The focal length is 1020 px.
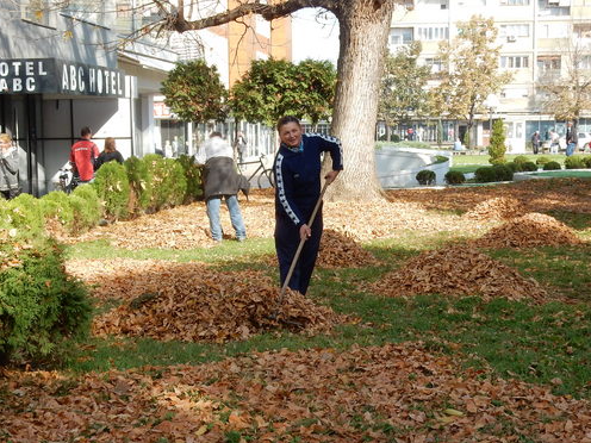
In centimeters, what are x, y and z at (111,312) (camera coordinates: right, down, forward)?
(-169, 84, 930)

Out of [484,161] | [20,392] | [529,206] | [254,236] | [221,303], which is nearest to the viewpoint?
[20,392]

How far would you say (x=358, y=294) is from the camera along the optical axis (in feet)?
35.1

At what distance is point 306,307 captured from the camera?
894 cm

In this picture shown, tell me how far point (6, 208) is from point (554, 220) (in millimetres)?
8008

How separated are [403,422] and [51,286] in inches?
104

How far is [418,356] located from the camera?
7540 millimetres

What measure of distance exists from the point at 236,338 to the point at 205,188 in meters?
7.07

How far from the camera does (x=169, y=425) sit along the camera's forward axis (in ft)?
19.0

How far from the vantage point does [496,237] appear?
15.0 meters

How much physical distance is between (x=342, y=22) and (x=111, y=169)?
5.75 meters

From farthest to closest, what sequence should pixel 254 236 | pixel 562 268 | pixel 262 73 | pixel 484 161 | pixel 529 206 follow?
pixel 484 161 > pixel 262 73 > pixel 529 206 > pixel 254 236 > pixel 562 268

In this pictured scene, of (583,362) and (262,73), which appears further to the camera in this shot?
(262,73)

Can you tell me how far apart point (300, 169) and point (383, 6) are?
12.1 m

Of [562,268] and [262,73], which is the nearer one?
[562,268]

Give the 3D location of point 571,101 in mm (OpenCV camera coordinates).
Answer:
(19382, -8404, 72037)

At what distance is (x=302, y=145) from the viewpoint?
30.0 ft

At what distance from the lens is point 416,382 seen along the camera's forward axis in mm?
6779

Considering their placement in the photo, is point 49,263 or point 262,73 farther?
point 262,73

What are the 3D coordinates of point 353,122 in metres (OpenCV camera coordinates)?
(1.18, -2.04, 20.97)

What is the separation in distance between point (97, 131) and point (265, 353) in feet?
72.4

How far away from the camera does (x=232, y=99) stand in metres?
28.5

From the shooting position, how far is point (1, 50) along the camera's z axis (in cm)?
2161
